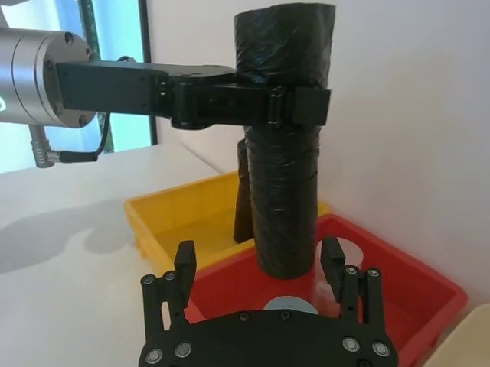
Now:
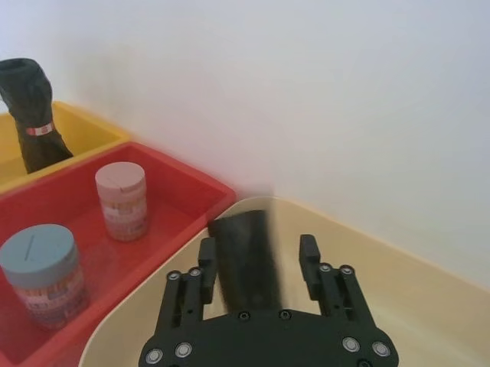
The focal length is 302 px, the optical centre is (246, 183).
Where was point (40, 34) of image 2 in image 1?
hidden
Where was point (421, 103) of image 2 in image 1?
out of view
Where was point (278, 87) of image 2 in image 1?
out of view
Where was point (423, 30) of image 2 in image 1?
out of view
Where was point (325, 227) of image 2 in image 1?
out of view
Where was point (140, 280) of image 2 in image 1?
out of view
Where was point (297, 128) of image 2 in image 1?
out of view
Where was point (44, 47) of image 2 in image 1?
hidden
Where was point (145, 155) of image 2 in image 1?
[348, 230]
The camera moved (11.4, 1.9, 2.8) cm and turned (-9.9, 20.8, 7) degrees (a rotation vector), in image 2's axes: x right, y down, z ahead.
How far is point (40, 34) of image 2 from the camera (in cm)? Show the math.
Same point in image 1: hidden, so can't triangulate
Depth by eye ≈ 43.3 cm
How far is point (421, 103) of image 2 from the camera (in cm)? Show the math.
Same point in image 1: out of view, so can't triangulate
Depth by eye ≈ 22.8 cm
